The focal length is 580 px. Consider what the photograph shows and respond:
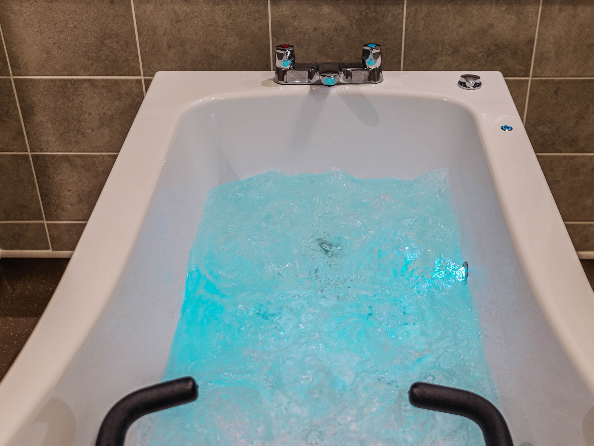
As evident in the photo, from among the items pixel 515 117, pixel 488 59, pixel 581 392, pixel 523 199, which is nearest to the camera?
pixel 581 392

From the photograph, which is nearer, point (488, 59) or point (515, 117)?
point (515, 117)

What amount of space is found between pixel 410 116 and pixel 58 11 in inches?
35.2

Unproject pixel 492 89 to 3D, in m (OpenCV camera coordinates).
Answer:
(0.44, -0.30, 1.30)

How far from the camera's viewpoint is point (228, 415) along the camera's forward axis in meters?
0.83

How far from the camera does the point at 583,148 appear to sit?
5.04 feet

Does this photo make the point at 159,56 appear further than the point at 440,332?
Yes

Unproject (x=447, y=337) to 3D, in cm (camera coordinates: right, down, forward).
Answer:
(25, 19, 97)

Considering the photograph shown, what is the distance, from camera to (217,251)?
113cm

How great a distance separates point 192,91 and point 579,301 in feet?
3.04

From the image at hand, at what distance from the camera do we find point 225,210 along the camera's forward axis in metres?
1.24

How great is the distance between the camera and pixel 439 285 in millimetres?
1069

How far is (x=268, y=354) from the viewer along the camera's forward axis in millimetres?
937

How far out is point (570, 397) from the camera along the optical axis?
669 mm

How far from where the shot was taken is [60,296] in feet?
2.46

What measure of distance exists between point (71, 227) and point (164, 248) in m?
0.87

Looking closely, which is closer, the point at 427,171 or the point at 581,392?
the point at 581,392

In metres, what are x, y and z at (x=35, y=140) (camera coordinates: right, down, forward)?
(-0.72, -0.23, 1.60)

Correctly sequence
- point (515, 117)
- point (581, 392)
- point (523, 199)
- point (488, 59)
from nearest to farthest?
1. point (581, 392)
2. point (523, 199)
3. point (515, 117)
4. point (488, 59)

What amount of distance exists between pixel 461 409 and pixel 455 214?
541 mm

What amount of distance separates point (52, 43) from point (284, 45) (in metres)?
0.62

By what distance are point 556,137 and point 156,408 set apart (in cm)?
125

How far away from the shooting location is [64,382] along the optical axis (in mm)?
665
